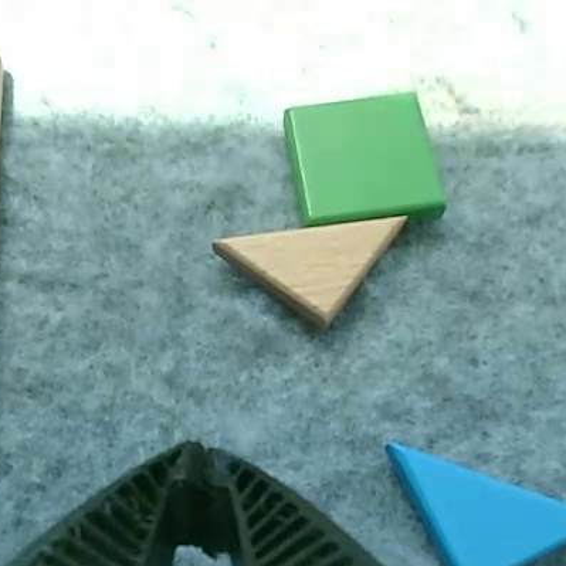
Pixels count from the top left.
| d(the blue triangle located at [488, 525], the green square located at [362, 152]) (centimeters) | 9.4 |
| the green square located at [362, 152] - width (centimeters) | 3.6 |
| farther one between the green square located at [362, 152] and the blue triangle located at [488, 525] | green square |
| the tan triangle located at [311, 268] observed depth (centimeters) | 15.4 |
